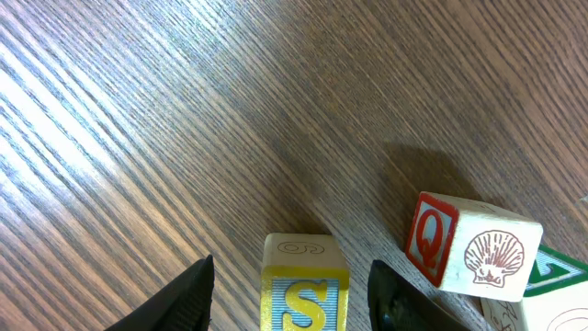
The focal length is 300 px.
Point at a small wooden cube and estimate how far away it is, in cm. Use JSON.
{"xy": [305, 274], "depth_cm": 9.0}
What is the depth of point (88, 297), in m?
0.129
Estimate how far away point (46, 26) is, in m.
0.113
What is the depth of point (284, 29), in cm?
11.6
